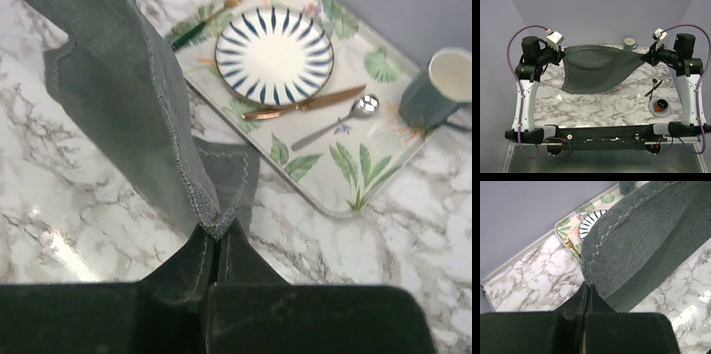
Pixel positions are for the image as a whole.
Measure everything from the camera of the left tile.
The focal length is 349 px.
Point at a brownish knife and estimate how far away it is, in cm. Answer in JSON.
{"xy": [305, 105], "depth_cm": 57.7}
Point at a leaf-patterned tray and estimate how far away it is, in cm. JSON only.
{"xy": [353, 175], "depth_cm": 54.9}
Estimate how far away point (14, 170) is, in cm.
55.3
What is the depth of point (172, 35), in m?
0.620
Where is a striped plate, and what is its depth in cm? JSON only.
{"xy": [275, 55], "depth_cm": 60.2}
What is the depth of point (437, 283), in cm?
50.5
